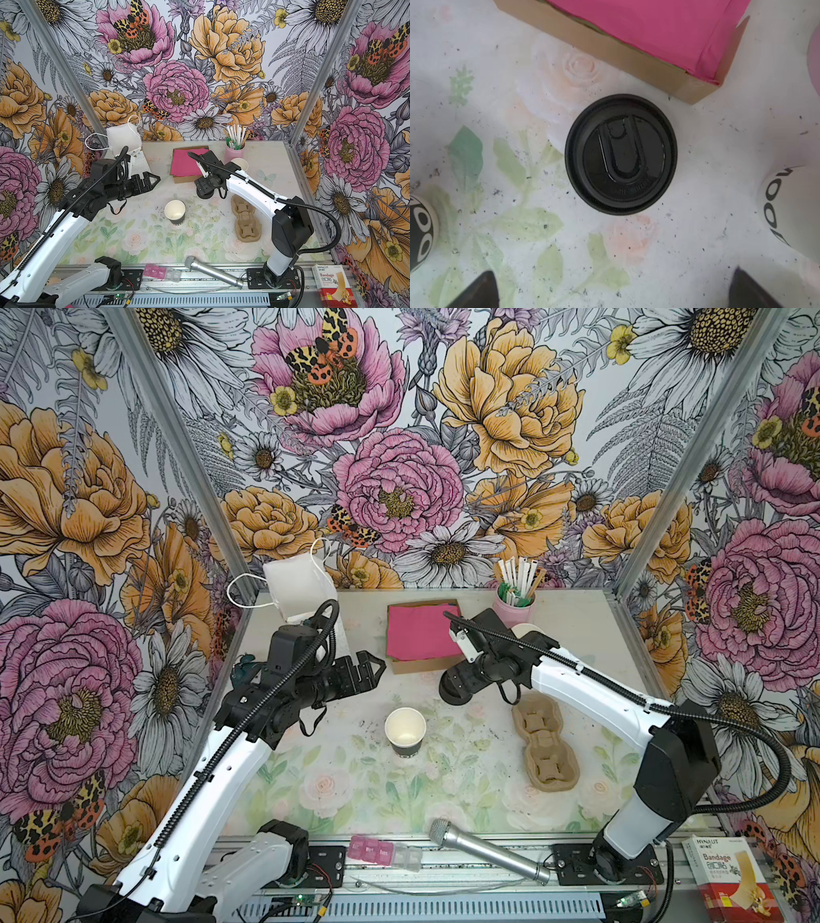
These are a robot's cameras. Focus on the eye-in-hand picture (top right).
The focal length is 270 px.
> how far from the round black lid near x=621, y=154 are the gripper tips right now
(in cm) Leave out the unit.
12.0
